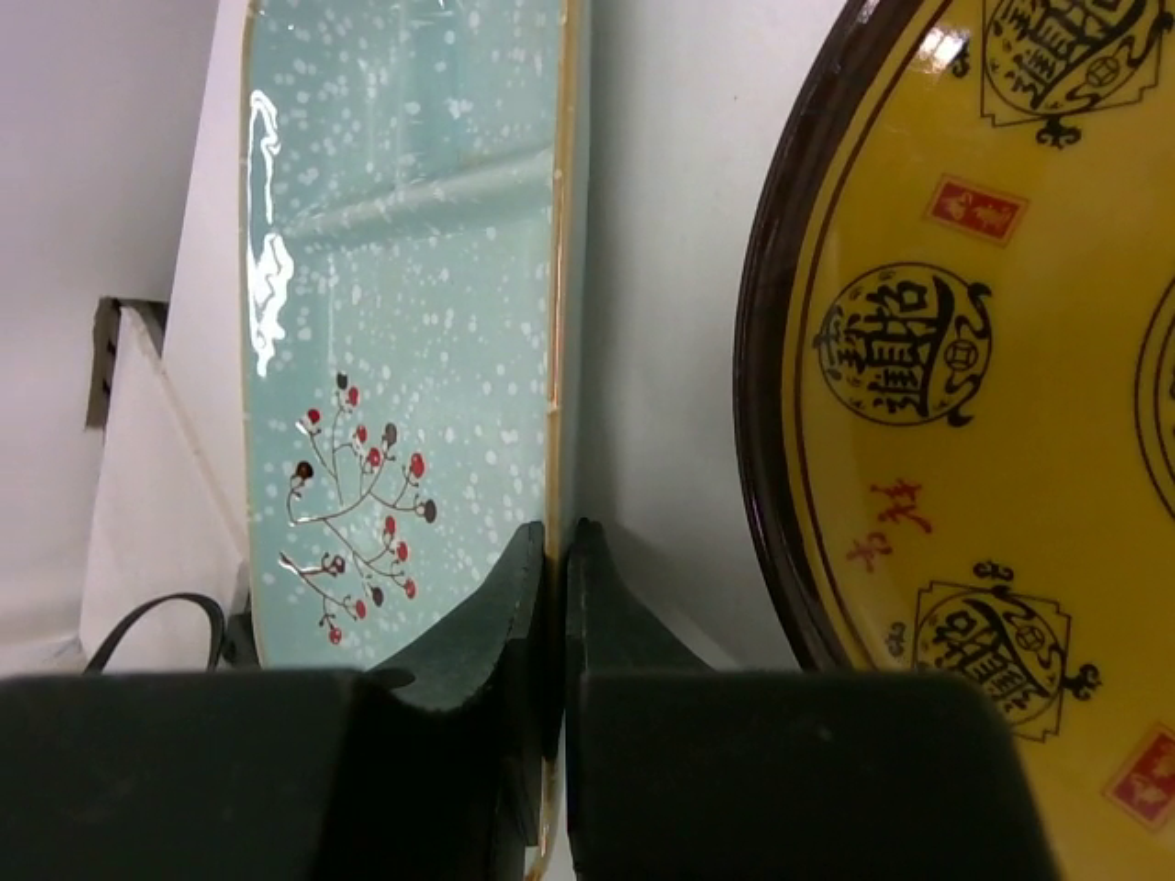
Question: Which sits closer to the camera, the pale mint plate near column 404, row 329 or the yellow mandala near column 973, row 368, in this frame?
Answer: The yellow mandala.

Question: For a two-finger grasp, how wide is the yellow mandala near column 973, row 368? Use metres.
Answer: ~0.022 metres.

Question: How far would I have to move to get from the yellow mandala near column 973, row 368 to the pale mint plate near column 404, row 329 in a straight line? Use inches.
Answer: ~5.1 inches.

